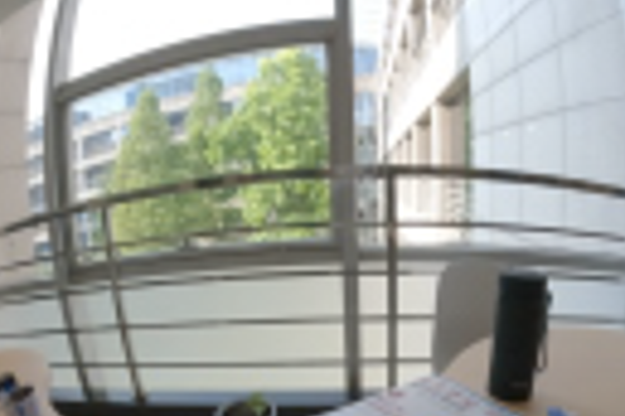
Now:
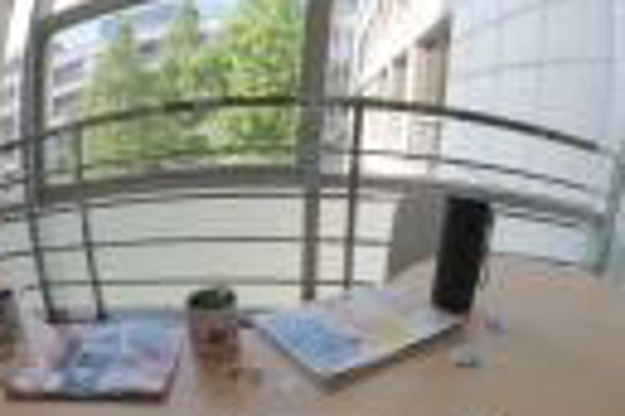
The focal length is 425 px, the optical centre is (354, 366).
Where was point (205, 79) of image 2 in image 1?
[234, 151]
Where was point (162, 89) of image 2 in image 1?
[192, 161]
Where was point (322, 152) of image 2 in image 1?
[356, 225]
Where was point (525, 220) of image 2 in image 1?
[564, 279]
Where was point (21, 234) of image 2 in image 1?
[54, 312]
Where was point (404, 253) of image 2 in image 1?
[452, 332]
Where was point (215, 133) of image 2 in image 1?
[249, 205]
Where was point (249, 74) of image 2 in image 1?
[277, 145]
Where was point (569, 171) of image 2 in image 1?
[604, 222]
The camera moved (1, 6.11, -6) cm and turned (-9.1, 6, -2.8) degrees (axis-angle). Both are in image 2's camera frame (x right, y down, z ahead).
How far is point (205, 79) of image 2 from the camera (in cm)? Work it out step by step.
In image 1: (234, 151)
Lens distortion: too large to triangulate
Depth by eye ≈ 146.0 cm
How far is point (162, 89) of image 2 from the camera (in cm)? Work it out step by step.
In image 1: (192, 161)
Lens distortion: too large to triangulate
Depth by eye ≈ 145.6 cm
